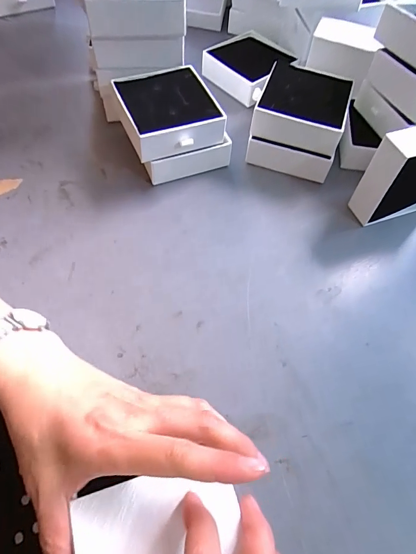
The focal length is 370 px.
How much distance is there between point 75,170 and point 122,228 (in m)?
0.096

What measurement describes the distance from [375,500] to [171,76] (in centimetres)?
41.5

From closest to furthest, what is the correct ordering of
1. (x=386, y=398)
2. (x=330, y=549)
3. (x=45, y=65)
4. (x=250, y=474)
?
(x=250, y=474) < (x=330, y=549) < (x=386, y=398) < (x=45, y=65)

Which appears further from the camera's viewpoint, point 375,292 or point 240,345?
point 375,292

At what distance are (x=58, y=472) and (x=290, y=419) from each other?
16.0 centimetres

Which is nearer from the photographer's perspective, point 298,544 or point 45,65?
point 298,544

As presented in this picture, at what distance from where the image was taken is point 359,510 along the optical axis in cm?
24.3

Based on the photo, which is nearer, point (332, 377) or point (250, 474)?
point (250, 474)

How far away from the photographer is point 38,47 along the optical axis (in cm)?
51.9

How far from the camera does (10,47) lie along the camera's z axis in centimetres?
50.8

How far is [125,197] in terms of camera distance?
377mm

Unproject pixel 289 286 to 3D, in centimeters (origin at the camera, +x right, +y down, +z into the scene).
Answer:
(7.4, 0.9, 33.3)

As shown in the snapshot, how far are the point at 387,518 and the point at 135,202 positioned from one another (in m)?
0.332

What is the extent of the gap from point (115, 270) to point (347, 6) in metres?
0.390

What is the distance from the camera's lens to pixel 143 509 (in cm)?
20.7

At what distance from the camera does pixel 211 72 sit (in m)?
0.477

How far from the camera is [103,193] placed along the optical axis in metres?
0.377

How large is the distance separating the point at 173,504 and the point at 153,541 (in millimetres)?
20

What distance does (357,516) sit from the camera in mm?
241

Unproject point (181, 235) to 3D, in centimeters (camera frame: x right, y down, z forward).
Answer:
(-2.5, -3.9, 35.0)

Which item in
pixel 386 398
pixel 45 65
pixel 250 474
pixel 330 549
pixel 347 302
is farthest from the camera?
pixel 45 65

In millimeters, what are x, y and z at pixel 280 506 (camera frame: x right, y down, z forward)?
(48, 153, 244)

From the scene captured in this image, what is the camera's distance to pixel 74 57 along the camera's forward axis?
0.496 metres
